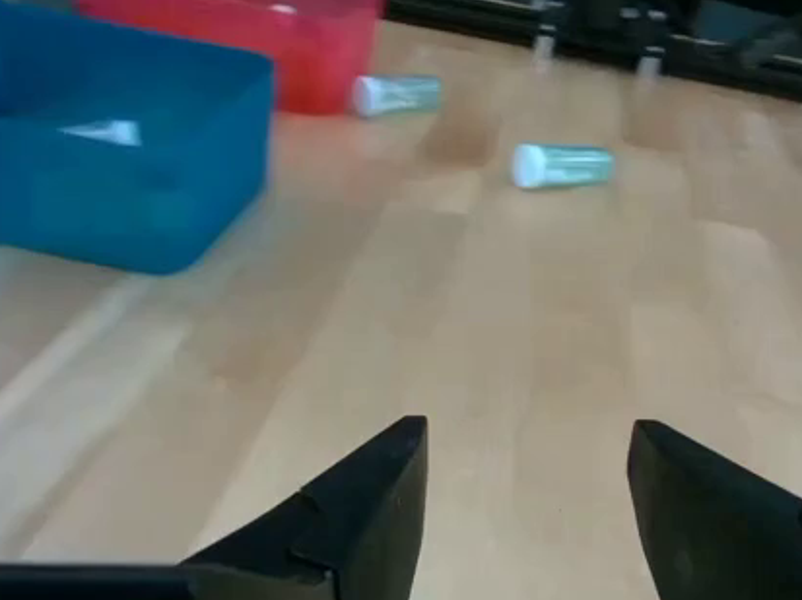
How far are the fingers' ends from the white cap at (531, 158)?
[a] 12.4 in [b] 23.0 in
a

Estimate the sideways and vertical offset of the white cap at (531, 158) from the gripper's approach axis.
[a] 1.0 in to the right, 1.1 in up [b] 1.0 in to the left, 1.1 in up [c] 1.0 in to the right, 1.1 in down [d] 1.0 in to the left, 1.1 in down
a

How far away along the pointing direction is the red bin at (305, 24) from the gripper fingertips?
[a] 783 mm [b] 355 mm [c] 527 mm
b

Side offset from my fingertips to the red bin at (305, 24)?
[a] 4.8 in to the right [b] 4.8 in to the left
b

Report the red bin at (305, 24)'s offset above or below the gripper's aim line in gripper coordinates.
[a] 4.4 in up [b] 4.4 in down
a

